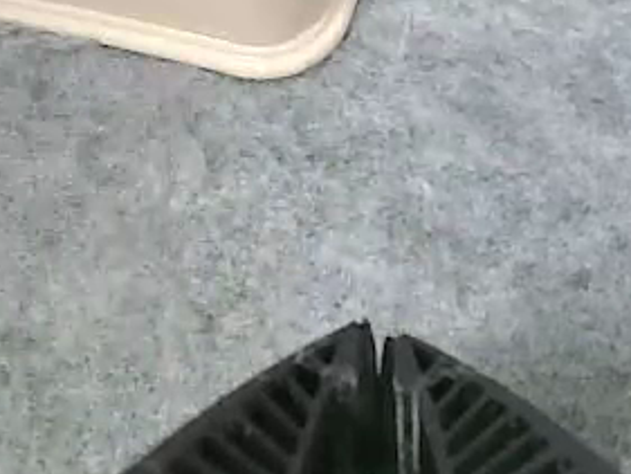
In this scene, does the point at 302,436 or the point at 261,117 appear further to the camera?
the point at 261,117

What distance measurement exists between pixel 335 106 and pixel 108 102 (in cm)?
4.6

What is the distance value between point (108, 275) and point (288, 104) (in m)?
0.05

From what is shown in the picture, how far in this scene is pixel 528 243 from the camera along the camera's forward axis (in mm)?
190

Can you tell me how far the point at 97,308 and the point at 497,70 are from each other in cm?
9.2

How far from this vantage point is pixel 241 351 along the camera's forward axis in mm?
188

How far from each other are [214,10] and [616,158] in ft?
0.28

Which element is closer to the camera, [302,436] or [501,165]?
[302,436]

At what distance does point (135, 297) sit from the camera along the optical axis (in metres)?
0.19

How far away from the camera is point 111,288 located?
19.6 centimetres

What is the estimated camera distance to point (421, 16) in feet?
0.71

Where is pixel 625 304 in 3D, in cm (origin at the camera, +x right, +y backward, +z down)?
(5.7, -18.3, 1.3)

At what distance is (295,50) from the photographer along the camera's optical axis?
209mm

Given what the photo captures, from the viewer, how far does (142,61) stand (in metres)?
0.22

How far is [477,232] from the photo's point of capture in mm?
193

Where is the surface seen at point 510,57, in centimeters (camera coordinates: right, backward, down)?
(4.1, -20.9, -3.8)

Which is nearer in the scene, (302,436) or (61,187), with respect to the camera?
(302,436)

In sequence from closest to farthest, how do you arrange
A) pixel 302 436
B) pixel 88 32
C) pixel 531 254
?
pixel 302 436 < pixel 531 254 < pixel 88 32

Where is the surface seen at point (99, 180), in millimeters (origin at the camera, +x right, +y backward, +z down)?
(-42, -205, -11)

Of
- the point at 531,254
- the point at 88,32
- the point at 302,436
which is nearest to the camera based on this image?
the point at 302,436

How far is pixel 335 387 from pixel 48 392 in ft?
0.28

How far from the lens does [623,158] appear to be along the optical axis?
19.6 centimetres
